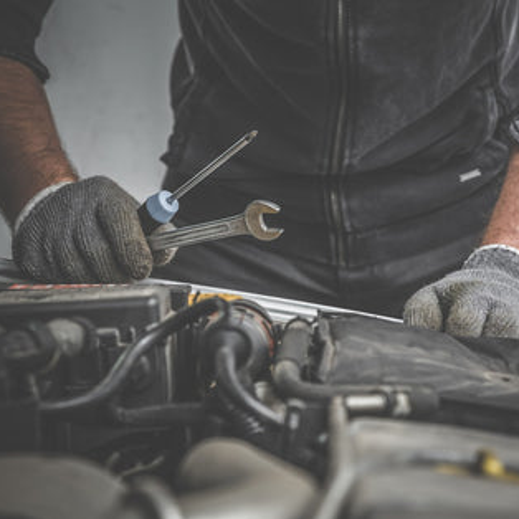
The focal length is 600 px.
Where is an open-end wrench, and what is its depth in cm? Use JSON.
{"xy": [222, 228], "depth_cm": 51.5}
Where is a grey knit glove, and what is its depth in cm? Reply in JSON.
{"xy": [488, 299], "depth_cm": 48.3}
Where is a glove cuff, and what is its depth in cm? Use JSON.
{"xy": [511, 265], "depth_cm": 58.3}
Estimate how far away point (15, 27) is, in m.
0.672
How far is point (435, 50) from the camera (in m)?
0.640
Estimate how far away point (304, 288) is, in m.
0.742
